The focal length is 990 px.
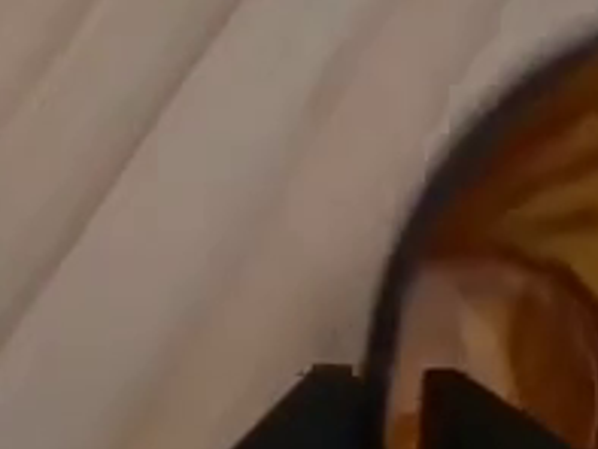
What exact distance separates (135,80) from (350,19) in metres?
0.049

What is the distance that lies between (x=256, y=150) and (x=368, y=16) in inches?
1.59

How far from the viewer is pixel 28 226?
0.649ft

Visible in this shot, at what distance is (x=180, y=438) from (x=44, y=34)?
0.288 feet

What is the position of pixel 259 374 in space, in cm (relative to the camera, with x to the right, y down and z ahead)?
(-0.8, 3.1, 20.0)

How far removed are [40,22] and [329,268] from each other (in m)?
0.079

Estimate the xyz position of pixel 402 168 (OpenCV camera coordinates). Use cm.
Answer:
(2.2, -1.2, 21.3)

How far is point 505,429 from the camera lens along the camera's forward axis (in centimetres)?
8.7

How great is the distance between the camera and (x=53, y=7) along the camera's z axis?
0.207 meters

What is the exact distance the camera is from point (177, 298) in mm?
200

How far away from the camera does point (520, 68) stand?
0.223m

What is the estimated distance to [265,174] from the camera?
208mm

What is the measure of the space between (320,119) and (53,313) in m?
0.069

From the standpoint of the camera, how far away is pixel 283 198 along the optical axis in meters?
0.208

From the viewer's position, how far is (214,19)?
0.213 meters

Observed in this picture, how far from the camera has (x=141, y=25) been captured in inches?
8.26

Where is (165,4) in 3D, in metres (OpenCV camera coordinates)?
(-0.028, -0.047, 0.211)

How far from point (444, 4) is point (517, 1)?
0.058ft
